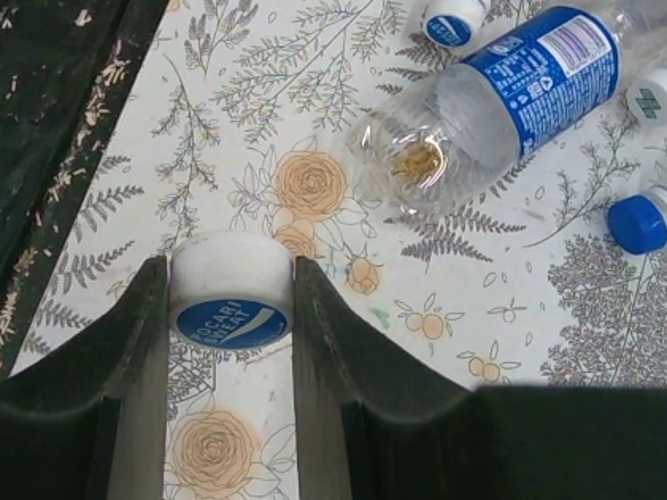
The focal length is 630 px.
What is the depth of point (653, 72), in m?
0.330
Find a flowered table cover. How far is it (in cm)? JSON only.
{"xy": [286, 37], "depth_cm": 37.1}
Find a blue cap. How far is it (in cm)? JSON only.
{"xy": [640, 227], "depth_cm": 31.3}
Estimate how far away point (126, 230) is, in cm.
33.3
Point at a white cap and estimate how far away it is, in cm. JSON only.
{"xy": [231, 278], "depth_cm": 12.9}
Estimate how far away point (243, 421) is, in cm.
30.7
